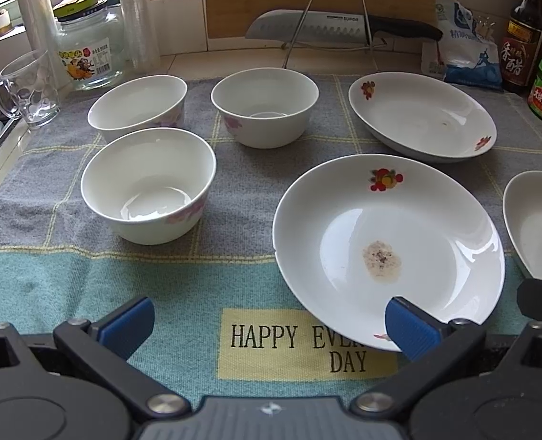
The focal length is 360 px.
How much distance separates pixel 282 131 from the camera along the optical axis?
0.33 metres

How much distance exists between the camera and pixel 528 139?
1.282ft

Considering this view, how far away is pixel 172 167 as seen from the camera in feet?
1.02

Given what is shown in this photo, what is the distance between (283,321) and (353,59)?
1.489 ft

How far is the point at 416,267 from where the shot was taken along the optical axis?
259mm

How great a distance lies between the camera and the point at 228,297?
0.838 ft

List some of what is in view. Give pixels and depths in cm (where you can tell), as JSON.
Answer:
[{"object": "glass mug", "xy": [29, 95]}, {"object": "towel", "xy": [84, 276], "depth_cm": 26.3}, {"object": "back bowl", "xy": [264, 105], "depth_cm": 39.4}]

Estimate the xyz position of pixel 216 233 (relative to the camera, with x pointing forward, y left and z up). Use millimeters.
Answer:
(294, 46, -11)

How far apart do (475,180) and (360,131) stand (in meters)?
0.14

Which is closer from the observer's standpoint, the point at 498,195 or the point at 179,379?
the point at 179,379

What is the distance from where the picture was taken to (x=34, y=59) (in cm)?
40.0

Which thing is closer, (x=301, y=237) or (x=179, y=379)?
(x=179, y=379)

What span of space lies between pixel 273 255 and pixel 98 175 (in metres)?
0.16

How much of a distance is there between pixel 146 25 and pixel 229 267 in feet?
1.38

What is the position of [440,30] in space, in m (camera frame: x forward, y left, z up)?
(0.449, -0.263, 0.294)

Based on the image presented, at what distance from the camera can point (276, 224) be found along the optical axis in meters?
0.26

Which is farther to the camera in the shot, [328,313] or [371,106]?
[371,106]

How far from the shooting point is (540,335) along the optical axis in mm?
70
